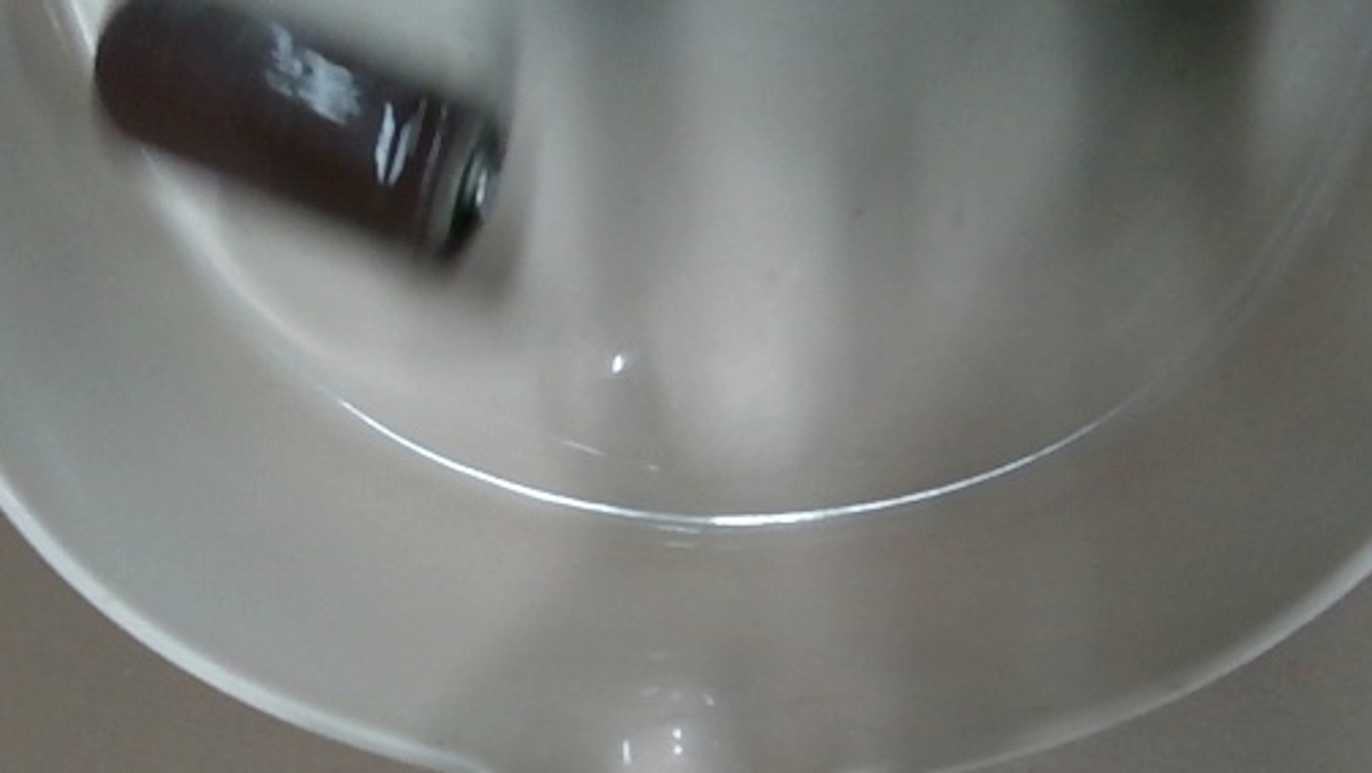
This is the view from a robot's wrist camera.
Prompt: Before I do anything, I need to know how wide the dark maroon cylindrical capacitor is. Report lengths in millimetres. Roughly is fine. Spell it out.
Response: twenty-four millimetres

